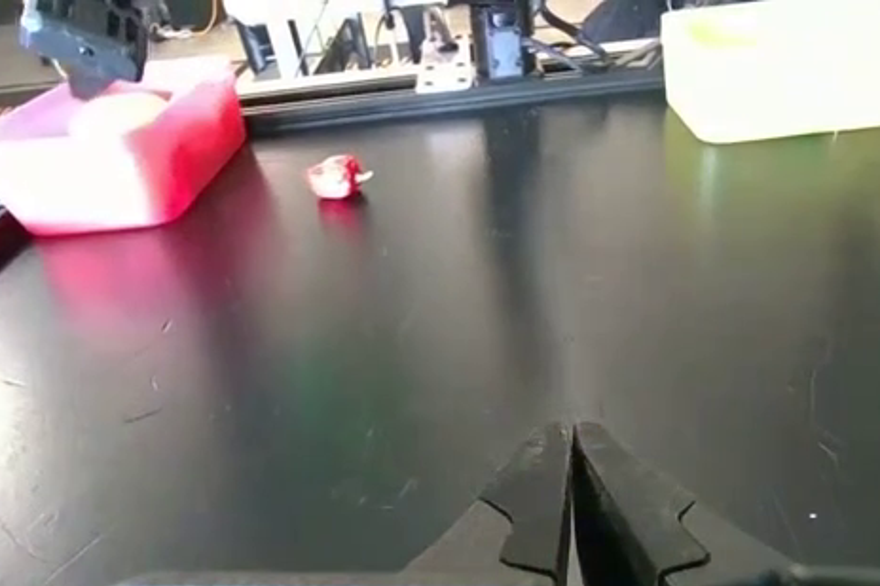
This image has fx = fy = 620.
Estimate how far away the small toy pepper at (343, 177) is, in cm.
43.0
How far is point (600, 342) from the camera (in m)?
0.283
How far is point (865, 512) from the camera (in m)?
0.203
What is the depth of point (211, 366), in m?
0.295
